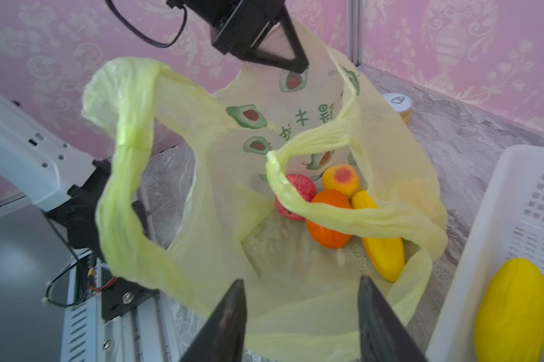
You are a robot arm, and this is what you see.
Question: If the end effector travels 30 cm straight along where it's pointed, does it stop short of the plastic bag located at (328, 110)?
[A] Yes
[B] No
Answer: B

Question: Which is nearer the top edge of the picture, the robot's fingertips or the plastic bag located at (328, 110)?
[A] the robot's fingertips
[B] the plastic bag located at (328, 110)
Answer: B

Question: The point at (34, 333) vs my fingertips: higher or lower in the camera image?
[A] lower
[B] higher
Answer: A

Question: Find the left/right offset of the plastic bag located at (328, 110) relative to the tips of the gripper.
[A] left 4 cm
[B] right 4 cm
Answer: B

